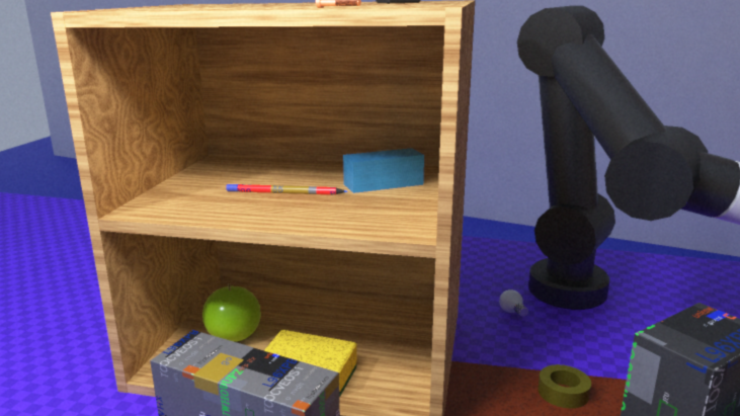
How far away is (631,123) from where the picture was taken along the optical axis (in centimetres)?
68.7

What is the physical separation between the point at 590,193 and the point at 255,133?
462mm

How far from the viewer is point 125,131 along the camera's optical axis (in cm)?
65.2

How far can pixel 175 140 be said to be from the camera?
2.497ft

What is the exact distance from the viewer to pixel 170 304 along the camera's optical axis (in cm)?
77.2

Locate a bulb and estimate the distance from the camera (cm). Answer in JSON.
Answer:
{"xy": [512, 303], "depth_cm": 84.7}

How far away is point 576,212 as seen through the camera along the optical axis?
833 millimetres

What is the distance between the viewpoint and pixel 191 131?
0.802 meters

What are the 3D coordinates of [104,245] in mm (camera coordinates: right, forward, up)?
(-277, 628, -39)

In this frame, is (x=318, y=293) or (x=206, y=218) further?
(x=318, y=293)

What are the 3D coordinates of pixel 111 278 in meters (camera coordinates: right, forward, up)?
(-0.277, 0.643, -0.076)

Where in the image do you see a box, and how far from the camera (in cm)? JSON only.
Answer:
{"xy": [247, 407], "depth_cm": 54.1}

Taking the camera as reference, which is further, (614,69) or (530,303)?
(530,303)

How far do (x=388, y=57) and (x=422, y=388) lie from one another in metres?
0.396

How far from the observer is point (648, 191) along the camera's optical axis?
0.649 meters

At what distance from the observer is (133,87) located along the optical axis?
0.663 meters

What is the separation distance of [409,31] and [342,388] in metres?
0.424

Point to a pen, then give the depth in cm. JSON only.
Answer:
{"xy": [283, 189], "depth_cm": 68.7}

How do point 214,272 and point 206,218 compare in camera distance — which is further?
point 214,272

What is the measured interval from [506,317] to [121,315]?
0.501m
